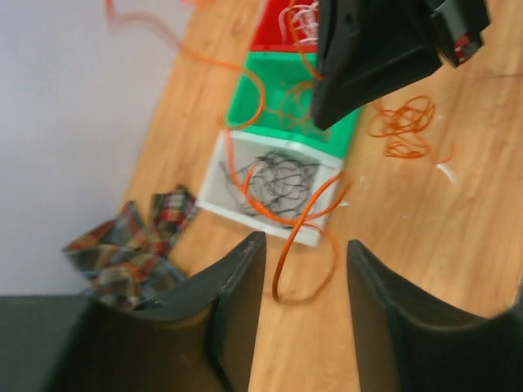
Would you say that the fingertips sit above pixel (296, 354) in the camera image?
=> yes
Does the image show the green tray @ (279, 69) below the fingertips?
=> no
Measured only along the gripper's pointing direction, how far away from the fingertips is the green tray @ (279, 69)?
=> 40 cm
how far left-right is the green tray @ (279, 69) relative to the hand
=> left 5 cm
